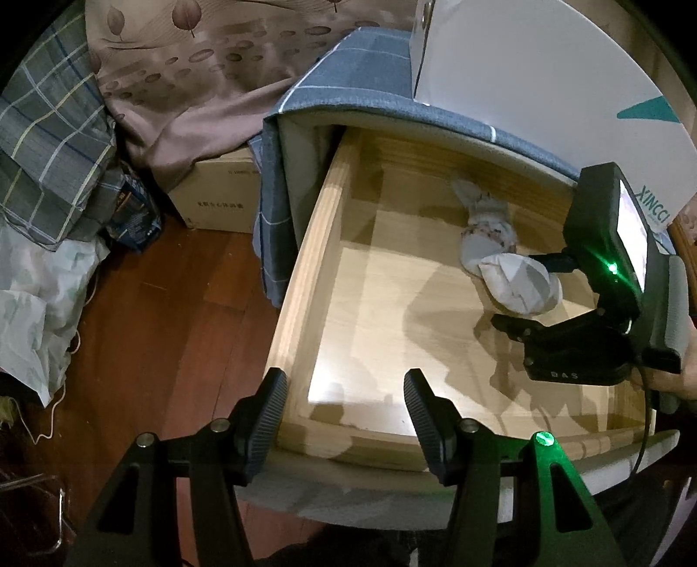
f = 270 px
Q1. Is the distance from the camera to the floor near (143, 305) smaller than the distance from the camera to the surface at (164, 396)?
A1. no

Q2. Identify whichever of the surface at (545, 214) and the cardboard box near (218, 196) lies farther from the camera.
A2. cardboard box near (218, 196)

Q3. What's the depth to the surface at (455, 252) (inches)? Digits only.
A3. 10

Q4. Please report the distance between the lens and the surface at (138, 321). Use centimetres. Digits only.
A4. 52

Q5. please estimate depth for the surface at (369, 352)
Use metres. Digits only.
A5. 0.21

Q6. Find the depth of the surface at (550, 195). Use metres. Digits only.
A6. 0.25

